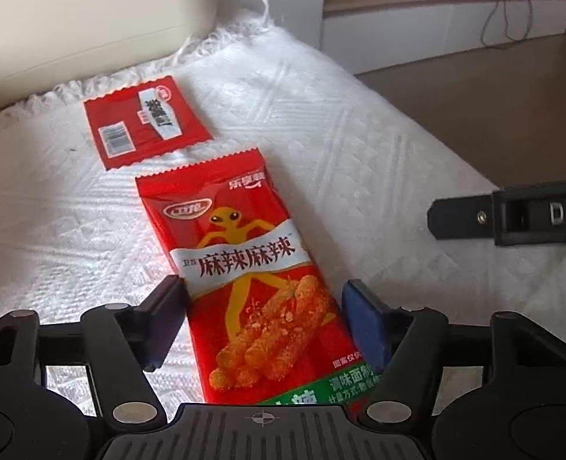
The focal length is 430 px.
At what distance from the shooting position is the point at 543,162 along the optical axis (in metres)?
1.112

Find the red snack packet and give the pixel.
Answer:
[243, 270]

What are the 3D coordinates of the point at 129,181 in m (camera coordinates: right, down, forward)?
(-0.078, -0.024, 0.210)

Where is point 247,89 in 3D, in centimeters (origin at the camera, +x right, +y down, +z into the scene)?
(-2.3, -9.0, 27.0)

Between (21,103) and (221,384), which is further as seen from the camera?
(21,103)

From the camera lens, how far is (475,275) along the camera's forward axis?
18.2 centimetres

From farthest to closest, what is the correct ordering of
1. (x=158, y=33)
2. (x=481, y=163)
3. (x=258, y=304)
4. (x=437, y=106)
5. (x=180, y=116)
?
(x=437, y=106), (x=481, y=163), (x=158, y=33), (x=180, y=116), (x=258, y=304)

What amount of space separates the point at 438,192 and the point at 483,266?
0.162 ft

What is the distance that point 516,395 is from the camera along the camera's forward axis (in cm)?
6.4

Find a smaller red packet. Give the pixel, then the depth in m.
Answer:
(145, 123), 0.235 m

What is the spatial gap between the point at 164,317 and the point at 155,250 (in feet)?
0.234

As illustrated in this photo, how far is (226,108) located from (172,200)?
0.090 m

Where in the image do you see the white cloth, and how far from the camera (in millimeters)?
(30, 218), 190 millimeters

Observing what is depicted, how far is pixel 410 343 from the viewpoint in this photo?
0.288ft

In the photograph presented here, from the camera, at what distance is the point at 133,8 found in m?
0.254

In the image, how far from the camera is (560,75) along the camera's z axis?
148.2 centimetres

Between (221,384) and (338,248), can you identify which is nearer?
(221,384)

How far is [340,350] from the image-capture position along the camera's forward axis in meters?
0.146

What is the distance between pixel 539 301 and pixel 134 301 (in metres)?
0.174

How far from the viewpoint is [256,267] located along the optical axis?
165 mm
